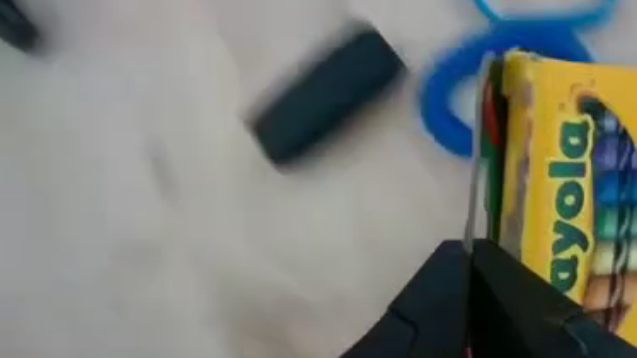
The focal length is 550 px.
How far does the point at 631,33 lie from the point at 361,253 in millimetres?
116

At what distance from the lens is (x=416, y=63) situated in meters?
0.19

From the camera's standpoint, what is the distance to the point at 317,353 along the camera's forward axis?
7.46 inches

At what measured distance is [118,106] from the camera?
0.759ft

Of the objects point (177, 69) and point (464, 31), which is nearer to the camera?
point (464, 31)

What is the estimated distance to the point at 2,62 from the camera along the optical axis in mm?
255

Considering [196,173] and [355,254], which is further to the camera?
[196,173]

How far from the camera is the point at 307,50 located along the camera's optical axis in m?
0.21

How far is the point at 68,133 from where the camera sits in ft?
0.78

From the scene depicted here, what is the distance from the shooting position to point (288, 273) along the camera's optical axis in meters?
0.20

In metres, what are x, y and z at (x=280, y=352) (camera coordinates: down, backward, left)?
(0.059, -0.194, 0.012)

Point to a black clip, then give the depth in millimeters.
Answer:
(329, 94), 191 millimeters

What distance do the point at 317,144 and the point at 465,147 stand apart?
0.05 m

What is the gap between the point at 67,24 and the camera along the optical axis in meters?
0.25

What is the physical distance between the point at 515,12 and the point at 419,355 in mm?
153

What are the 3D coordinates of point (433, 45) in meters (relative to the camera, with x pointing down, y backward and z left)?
(-0.047, -0.190, -0.041)

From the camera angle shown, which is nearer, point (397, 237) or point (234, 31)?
point (397, 237)

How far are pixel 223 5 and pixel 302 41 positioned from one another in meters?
0.04
